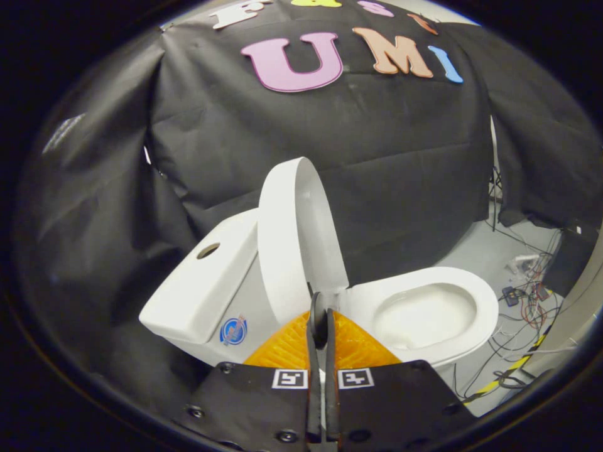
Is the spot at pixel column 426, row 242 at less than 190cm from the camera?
Yes
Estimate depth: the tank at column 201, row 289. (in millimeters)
212mm
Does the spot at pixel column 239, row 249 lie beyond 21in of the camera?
No
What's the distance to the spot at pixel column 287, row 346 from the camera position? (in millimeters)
91mm
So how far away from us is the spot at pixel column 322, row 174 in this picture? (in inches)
24.1in
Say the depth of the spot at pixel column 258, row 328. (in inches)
10.0in
